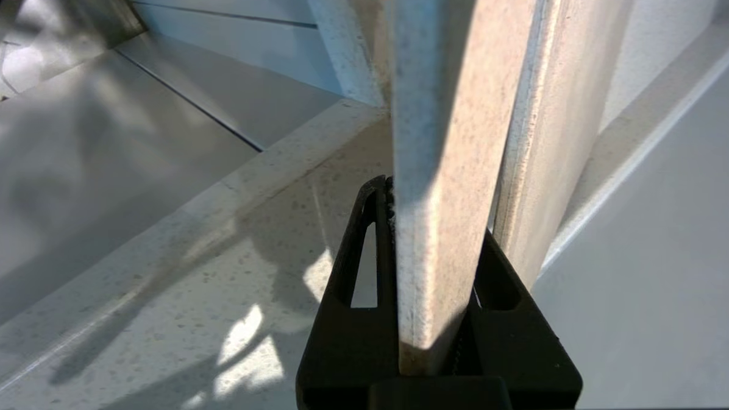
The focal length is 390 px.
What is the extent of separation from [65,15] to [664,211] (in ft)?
3.082

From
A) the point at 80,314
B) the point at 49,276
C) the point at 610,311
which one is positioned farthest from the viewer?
the point at 610,311

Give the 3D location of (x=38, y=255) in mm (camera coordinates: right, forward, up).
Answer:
(-231, 276, -36)

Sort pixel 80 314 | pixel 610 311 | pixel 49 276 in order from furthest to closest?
1. pixel 610 311
2. pixel 49 276
3. pixel 80 314

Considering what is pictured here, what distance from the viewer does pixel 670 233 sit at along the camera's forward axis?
344mm

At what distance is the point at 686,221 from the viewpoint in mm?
345

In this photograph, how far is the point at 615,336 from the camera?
325 millimetres

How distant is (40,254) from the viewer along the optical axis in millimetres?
277

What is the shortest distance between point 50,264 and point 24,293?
0.073ft

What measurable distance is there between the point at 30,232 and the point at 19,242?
10mm

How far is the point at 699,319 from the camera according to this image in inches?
11.87

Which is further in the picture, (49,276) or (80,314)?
(49,276)

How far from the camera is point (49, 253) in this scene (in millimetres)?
274

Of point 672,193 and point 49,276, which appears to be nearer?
point 49,276

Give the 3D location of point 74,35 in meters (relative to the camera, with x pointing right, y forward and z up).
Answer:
(-0.528, 0.706, 0.309)

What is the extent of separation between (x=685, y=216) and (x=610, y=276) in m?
0.089

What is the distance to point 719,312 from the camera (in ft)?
0.971

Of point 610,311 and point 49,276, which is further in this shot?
point 610,311

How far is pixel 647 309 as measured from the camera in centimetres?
32.3

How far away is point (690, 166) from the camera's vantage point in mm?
371

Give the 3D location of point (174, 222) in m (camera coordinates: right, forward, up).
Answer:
(-0.102, 0.208, -0.009)

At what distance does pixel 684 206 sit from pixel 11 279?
545 millimetres

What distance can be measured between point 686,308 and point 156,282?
0.386 meters
